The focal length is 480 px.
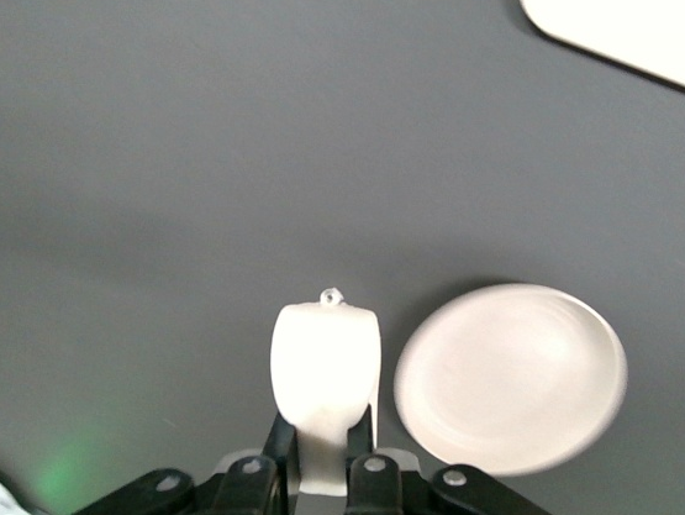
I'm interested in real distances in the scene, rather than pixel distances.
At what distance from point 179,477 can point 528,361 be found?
0.383 meters

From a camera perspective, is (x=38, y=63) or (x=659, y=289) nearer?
(x=38, y=63)

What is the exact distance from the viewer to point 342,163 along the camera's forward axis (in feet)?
1.248

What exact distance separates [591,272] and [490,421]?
0.170 meters

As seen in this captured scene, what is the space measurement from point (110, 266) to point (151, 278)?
0.118 feet

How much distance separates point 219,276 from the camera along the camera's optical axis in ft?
1.372

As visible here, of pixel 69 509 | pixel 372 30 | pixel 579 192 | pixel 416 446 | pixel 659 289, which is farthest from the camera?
pixel 69 509

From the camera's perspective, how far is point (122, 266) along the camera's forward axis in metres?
0.419

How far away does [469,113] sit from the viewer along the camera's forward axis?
1.190ft

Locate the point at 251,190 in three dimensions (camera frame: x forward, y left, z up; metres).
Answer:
(0.391, 0.074, 0.054)

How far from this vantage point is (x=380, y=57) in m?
0.352

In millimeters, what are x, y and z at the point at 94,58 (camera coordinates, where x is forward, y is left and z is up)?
(361, 183, 147)

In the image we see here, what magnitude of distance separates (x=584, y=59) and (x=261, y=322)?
13.15 inches

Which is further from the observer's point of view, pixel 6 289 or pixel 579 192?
pixel 6 289

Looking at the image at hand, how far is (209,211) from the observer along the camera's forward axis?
398mm

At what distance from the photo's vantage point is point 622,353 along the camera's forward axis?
16.90 inches

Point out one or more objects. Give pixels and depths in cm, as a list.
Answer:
- bun (323, 383): 13.5 cm

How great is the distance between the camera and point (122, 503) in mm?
105
